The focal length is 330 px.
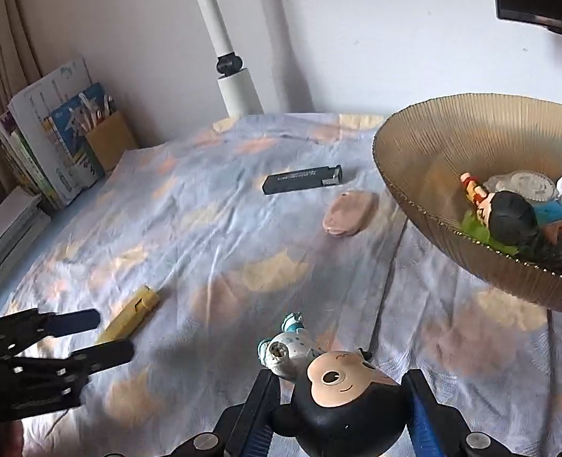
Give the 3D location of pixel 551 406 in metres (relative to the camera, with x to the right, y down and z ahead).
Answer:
(0.139, 0.087, 0.108)

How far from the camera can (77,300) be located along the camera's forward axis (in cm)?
32.8

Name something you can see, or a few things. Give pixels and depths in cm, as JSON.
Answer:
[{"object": "white lamp post", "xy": [221, 32], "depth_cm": 39.3}, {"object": "round black-headed cartoon figurine", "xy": [339, 411], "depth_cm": 8.6}, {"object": "blue-grey cloth", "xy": [237, 246], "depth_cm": 29.8}]

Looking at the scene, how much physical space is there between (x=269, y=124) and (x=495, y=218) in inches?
13.38

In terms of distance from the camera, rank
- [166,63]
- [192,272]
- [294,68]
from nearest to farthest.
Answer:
[192,272]
[294,68]
[166,63]

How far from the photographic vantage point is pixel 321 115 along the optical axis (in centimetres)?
42.3

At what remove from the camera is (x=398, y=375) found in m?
0.16

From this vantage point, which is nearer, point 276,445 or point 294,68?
point 276,445

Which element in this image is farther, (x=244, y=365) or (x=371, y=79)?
(x=371, y=79)

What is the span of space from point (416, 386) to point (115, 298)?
0.996 feet

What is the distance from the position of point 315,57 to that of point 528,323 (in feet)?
1.43

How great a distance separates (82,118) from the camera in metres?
0.61

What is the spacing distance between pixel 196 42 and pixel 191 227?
1.191 ft

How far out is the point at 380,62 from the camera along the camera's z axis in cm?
40.0

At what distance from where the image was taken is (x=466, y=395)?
134 millimetres

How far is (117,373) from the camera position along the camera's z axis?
0.736 ft

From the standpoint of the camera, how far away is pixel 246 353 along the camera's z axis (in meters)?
0.20

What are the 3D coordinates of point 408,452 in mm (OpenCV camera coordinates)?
(59, 107, 122)
